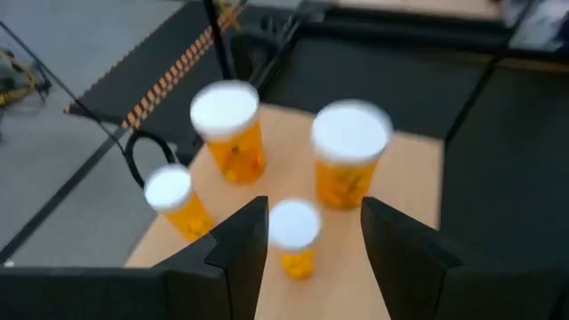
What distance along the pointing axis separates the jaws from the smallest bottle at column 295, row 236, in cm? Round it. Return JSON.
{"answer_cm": 2}
